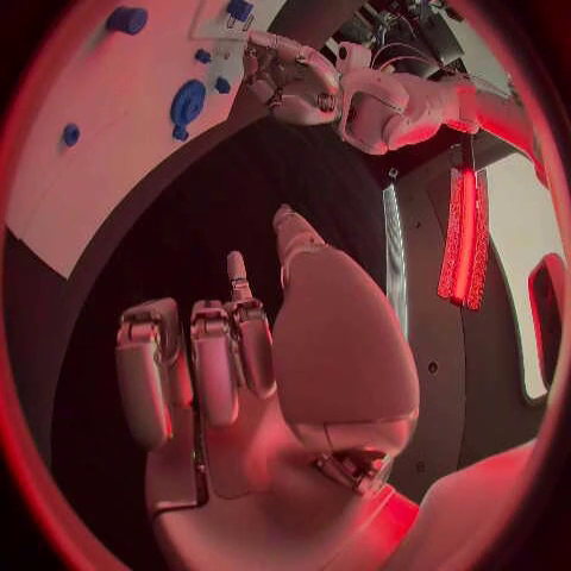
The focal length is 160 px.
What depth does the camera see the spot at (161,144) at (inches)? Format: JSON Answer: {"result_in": 6.6}
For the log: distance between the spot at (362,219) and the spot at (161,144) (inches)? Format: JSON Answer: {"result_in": 61.8}
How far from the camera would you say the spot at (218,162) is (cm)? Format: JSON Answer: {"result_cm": 38.1}
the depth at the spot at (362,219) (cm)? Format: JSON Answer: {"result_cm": 136.7}
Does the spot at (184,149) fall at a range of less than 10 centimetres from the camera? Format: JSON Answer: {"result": false}
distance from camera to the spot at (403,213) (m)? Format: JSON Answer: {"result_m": 1.653}
